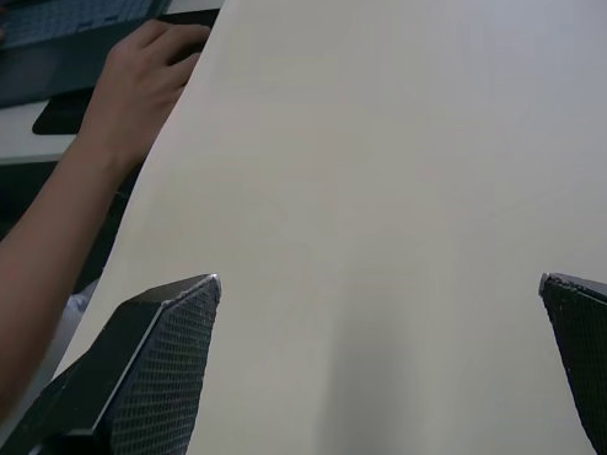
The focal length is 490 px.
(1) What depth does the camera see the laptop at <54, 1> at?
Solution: about 27.3 inches
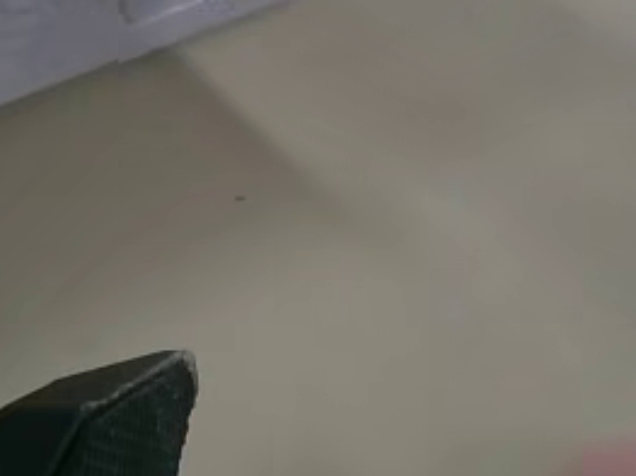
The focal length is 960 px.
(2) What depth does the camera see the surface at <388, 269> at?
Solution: about 7.7 inches
